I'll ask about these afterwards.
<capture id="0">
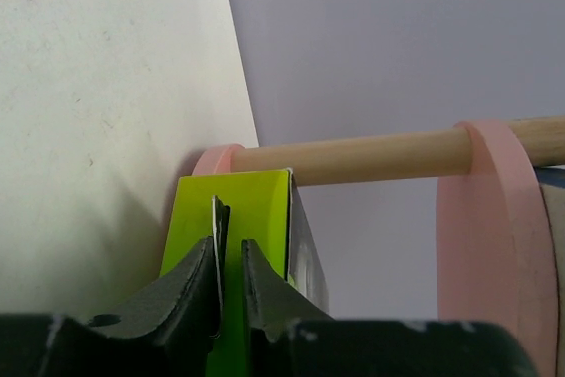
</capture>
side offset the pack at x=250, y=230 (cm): right: 0.8
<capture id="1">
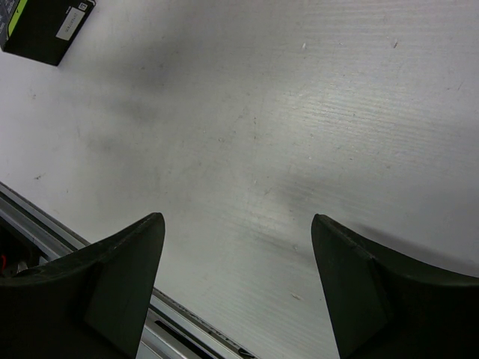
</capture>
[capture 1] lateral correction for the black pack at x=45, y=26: left
